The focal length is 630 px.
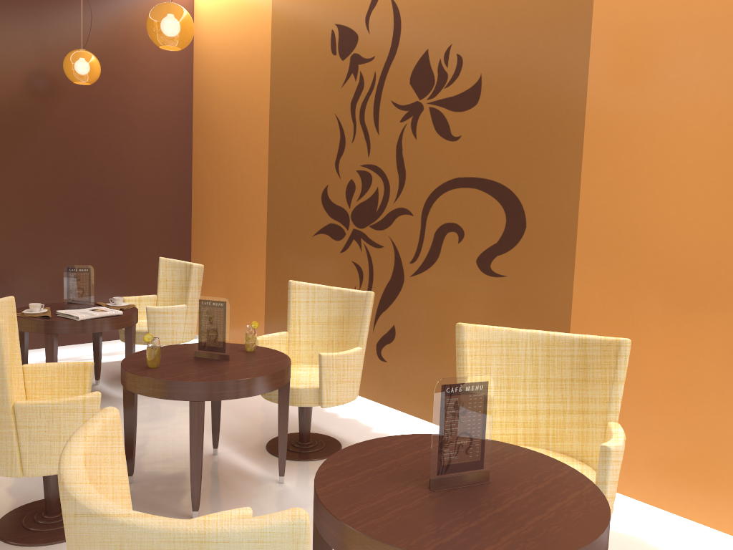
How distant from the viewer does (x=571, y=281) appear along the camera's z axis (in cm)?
344

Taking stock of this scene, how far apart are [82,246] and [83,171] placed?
721 mm

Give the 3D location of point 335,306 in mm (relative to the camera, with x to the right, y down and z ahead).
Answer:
(-208, 208, 4232)

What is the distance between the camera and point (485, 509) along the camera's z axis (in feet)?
5.82

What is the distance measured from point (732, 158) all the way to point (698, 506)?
1611 millimetres

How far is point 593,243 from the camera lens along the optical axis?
333cm

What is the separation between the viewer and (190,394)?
2952 mm

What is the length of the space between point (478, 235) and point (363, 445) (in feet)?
6.60

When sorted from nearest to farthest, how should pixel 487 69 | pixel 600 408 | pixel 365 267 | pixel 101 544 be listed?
pixel 101 544
pixel 600 408
pixel 487 69
pixel 365 267

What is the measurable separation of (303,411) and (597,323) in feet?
5.98

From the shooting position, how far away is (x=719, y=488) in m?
2.90

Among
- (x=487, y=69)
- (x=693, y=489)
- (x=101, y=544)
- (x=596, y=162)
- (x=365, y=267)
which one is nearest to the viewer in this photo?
(x=101, y=544)

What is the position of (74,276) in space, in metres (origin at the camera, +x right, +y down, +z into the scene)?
(-2.19, 0.01, 4.76)

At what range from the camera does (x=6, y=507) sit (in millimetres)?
3080

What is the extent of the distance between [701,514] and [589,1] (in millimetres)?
2598

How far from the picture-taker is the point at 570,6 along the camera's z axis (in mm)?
3383

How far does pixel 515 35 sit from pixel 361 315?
1.89 m

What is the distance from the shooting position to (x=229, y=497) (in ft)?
10.8

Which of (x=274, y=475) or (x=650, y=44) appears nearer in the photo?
(x=650, y=44)

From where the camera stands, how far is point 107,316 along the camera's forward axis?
4527 mm

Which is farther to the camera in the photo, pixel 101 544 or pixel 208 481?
pixel 208 481

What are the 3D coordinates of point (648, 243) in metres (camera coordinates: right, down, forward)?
(1.38, -0.16, 3.11)

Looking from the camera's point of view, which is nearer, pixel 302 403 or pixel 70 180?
pixel 302 403
